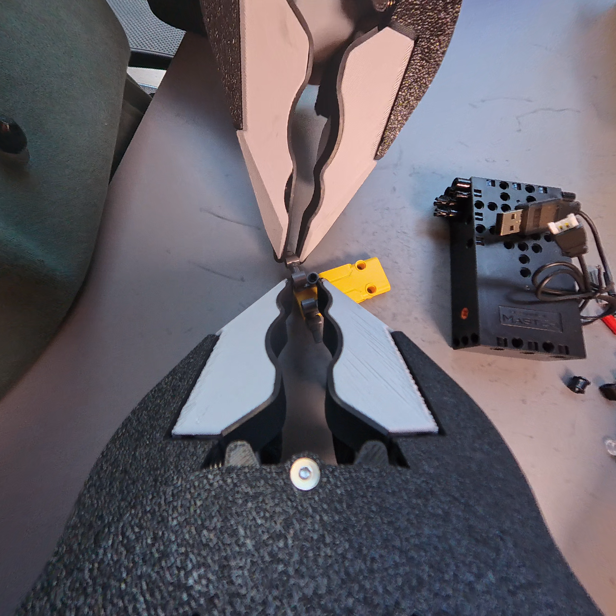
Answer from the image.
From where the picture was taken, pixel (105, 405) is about 14.0 centimeters away.
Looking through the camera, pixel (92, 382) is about 14.3 centimeters away.
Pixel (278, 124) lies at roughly 10.7 centimeters from the camera.
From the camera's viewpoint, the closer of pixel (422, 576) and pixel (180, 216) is pixel (422, 576).
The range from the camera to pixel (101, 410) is 14.0 centimeters.
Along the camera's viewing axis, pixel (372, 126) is 11.2 centimeters out.
